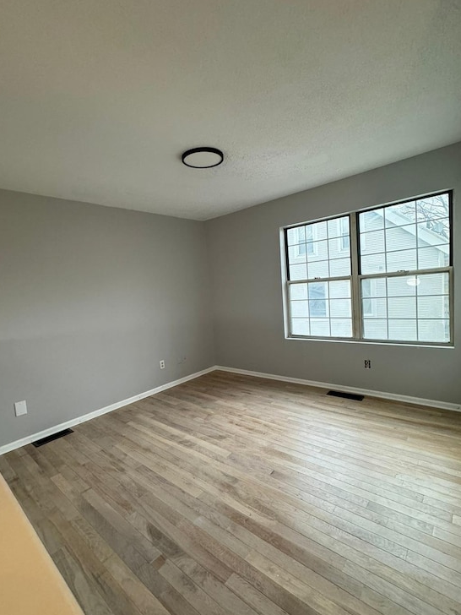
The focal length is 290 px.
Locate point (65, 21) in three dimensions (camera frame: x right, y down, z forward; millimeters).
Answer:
(-699, -1201, 1238)

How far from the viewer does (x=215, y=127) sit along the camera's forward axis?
2094 millimetres

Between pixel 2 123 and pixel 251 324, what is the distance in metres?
3.48

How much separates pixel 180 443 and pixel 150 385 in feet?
5.00

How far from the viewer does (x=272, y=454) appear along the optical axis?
2354 millimetres

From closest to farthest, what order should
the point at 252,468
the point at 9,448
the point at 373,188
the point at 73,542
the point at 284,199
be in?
1. the point at 73,542
2. the point at 252,468
3. the point at 9,448
4. the point at 373,188
5. the point at 284,199

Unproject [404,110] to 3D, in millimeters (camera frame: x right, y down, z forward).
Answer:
(1219, -1375, 2122)

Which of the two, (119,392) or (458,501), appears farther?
(119,392)

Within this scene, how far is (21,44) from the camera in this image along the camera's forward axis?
131 centimetres

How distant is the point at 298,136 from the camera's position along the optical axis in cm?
234

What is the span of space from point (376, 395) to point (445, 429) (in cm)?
81

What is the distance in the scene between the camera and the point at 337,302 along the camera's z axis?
3704mm

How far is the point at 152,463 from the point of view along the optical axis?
2300 mm

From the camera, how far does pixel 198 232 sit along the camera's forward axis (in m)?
4.79

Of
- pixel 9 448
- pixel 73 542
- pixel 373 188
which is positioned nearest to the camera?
pixel 73 542

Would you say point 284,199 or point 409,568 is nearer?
point 409,568

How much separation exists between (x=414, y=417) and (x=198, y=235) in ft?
12.4

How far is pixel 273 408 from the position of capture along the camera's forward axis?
127 inches

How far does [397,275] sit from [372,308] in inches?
17.3

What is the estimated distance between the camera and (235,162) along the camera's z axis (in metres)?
2.71

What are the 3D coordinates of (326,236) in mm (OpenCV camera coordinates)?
(1217, -896, 3754)

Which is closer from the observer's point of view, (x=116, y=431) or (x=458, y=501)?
(x=458, y=501)

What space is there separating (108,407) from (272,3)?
3734mm
